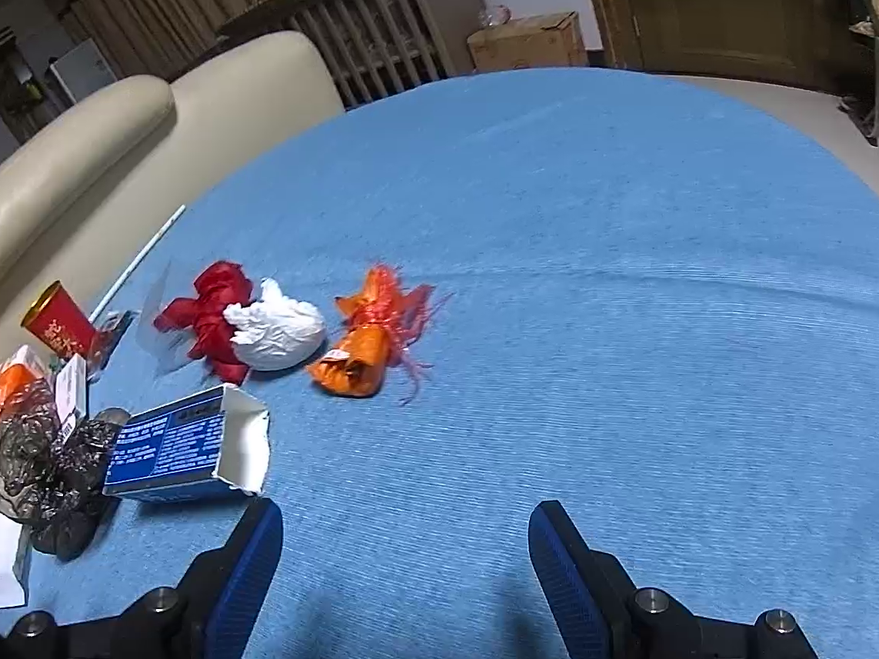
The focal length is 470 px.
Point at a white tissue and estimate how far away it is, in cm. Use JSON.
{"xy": [279, 329], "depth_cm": 25.7}
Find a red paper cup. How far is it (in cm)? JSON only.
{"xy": [53, 319], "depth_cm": 40.8}
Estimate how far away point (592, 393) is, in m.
0.196
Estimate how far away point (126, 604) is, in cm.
21.7
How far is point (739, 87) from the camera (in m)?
1.457
